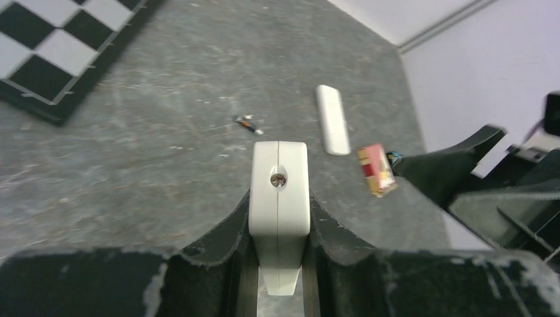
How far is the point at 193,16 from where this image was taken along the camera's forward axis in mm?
402

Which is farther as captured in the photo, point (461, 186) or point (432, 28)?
point (432, 28)

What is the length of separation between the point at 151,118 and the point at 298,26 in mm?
371

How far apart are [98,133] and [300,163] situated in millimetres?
267

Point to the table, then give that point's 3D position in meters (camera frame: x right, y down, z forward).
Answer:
(166, 132), at (-0.137, -0.031, 0.329)

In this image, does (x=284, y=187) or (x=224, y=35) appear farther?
(x=224, y=35)

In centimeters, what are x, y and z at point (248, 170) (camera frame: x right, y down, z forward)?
(-4.9, 1.5, 38.9)

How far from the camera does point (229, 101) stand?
1.317ft

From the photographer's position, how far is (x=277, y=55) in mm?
496

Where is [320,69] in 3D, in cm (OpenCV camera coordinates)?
(7.2, -18.1, 57.2)

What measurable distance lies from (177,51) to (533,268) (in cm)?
40.5

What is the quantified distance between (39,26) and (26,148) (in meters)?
0.113

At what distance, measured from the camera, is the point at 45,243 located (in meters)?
0.235

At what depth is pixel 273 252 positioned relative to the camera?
10.5cm

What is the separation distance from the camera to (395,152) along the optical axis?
0.640 metres

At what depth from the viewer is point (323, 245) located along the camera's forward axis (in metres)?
0.079

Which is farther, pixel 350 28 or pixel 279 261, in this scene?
pixel 350 28

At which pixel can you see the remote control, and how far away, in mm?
(279,191), 96 mm

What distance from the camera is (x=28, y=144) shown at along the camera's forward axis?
0.808 feet
